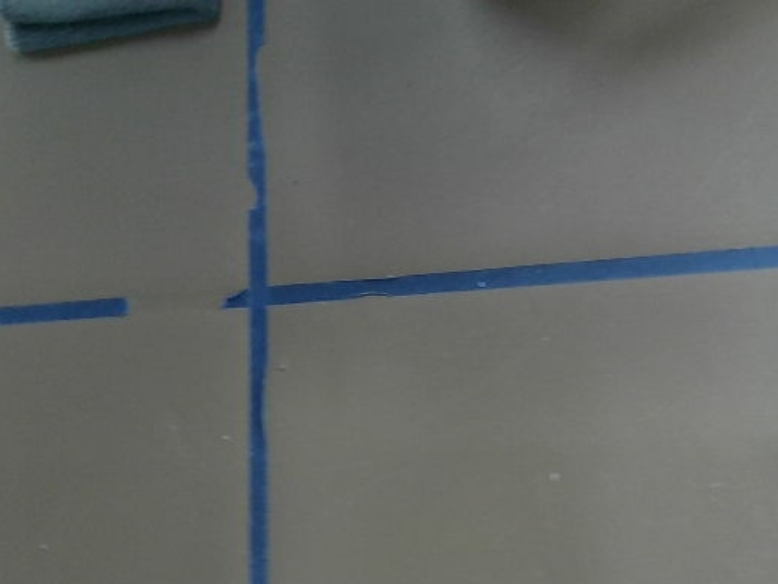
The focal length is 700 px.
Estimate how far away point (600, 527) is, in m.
0.32
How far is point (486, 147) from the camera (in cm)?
34.2
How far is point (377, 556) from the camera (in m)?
0.34
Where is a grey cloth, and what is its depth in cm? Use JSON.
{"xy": [104, 23], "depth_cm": 37.6}
